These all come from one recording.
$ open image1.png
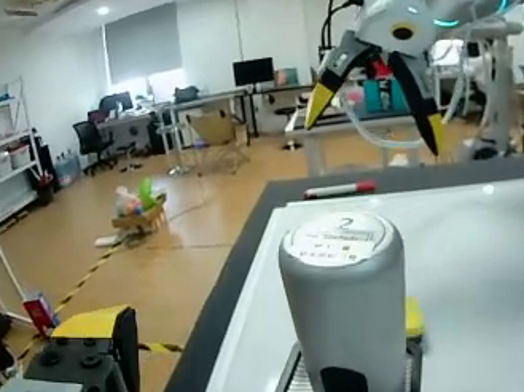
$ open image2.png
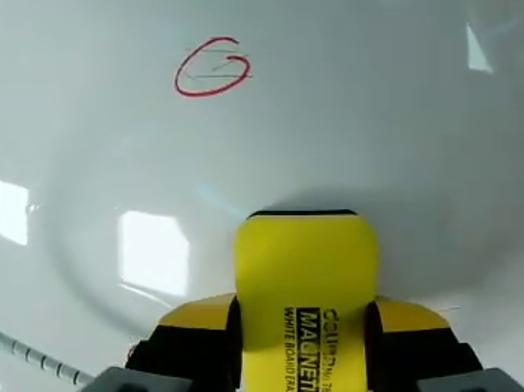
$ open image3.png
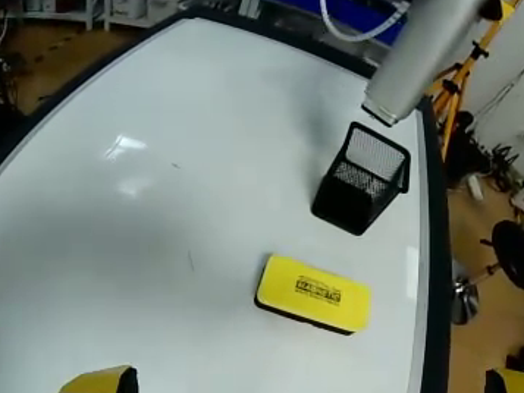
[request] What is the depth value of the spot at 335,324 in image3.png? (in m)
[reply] 0.26 m.
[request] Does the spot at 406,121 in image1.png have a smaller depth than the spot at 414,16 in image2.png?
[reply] No.
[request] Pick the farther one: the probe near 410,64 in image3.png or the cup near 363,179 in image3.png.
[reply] The cup.
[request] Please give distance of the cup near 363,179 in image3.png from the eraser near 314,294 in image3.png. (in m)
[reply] 0.12 m.
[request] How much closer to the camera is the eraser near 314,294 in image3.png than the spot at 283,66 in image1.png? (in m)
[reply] 4.52 m.
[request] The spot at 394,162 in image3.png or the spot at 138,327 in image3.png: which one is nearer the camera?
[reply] The spot at 138,327 in image3.png.
